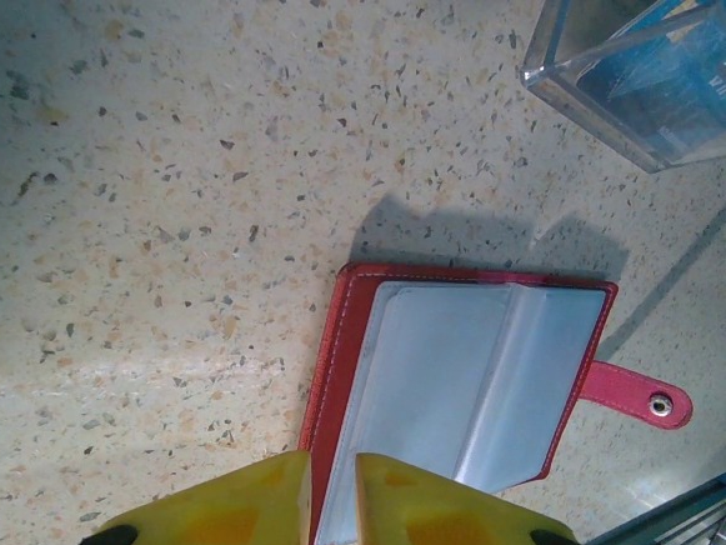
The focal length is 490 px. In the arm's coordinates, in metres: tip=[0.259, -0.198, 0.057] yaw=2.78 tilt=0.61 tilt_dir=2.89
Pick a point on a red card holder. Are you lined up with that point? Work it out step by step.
Red card holder: pixel (646, 399)
Spot straight below the gripper: (231, 369)
Error right in the picture ≈ 0.193 m
Error up in the picture ≈ -0.068 m
Picture right, in the arm's axes = (cos(yaw), sin(yaw)) = (cos(2.78), sin(2.78)) = (-0.935, 0.354)
Picture up, in the arm's axes = (-sin(yaw), cos(yaw)) = (-0.354, -0.935)
Move = error right * picture right + error up * picture up = 0.193 * (-0.935, 0.354) + (-0.068) * (-0.354, -0.935) = (-0.156, 0.132) m
New position = tip + move = (0.259, -0.198) + (-0.156, 0.132) = (0.103, -0.066) m
Distance to move = sqrt((-0.156)^2 + 0.132^2) = 0.204 m
Lined up (within 0.02 m)? 0.204 >= 0.02, so no
